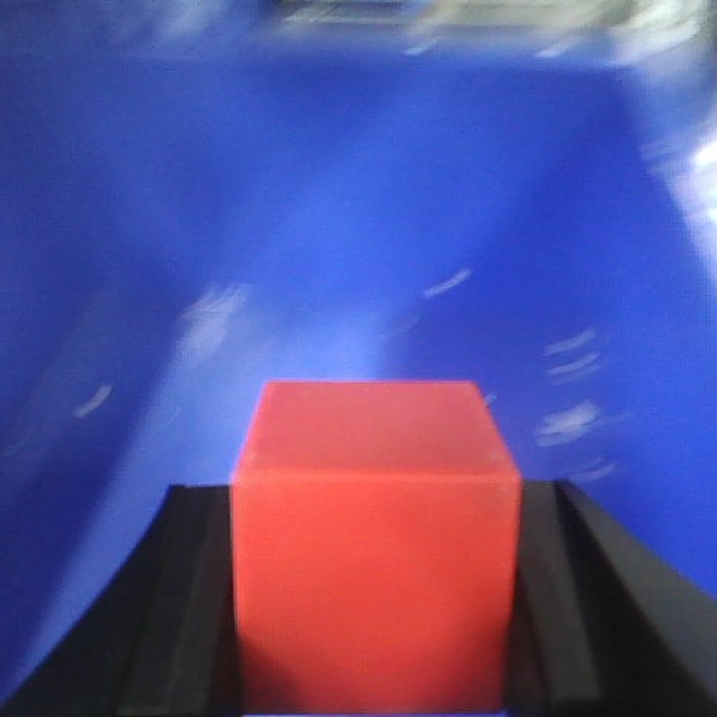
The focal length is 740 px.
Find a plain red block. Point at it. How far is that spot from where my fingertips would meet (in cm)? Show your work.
Where the fingertips would meet: at (366, 519), depth ≈ 12.0 cm
Plain red block: at (371, 539), depth ≈ 8.6 cm
Forward = object depth - fingertip depth = 8.6 - 12.0 = -3.4 cm
Right of the fingertips ≈ 0.1 cm
Down from the fingertips ≈ -0.6 cm
Distance = √(forward² + right² + down²) = √((-3.4)² + 0.1² + (-0.6)²) = 3.5 cm
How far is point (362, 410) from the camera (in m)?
0.106
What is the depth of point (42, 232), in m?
0.421
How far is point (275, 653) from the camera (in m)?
0.081
